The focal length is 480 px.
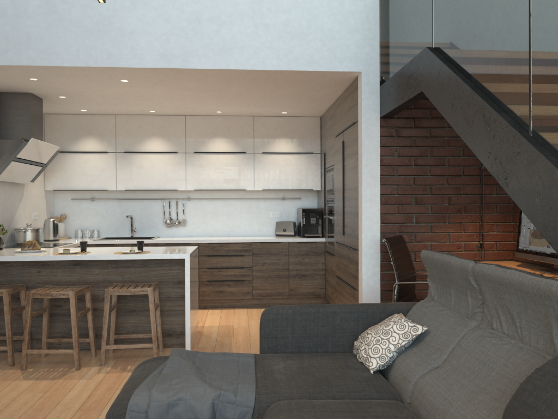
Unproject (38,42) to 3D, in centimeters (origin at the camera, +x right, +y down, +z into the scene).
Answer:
(-196, -136, 394)

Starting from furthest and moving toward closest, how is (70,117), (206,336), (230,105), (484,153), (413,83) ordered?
(70,117) > (230,105) > (206,336) > (413,83) > (484,153)

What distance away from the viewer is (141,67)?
401 cm

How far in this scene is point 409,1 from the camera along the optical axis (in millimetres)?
3563

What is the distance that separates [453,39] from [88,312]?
3.39 meters

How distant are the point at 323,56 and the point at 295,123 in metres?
2.09

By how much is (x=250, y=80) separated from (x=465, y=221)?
7.56 feet

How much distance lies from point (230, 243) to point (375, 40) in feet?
9.55

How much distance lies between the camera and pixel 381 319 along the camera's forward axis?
9.36ft

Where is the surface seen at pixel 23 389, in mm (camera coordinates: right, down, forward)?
(-1747, 1230, 3301)

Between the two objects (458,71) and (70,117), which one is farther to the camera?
(70,117)

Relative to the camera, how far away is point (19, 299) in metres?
4.15

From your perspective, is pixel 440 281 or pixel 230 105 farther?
pixel 230 105

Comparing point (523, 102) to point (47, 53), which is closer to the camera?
point (523, 102)

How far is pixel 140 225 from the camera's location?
20.9 ft

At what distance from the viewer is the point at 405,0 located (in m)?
3.64

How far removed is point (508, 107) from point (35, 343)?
13.3ft

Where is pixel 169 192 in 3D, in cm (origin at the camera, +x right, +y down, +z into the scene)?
(-145, -22, 640)

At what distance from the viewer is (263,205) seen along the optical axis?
6500 millimetres

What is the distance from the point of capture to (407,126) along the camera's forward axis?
4.20 metres

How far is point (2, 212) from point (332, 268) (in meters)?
3.53

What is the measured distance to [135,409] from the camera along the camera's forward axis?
2.09 m

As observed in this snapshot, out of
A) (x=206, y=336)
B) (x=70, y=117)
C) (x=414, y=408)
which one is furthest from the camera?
(x=70, y=117)
